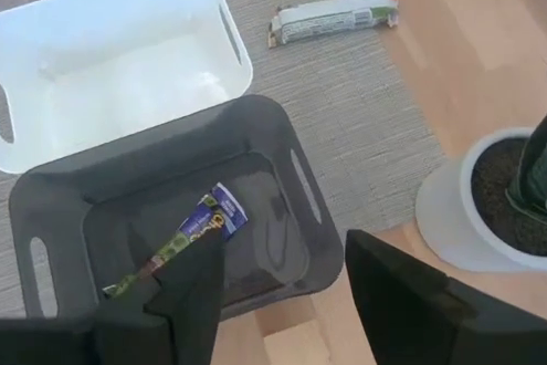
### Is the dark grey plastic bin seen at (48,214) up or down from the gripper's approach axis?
down

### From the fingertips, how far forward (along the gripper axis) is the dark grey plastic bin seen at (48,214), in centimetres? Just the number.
13.3

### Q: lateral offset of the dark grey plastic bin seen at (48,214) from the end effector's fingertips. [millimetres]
left: 148

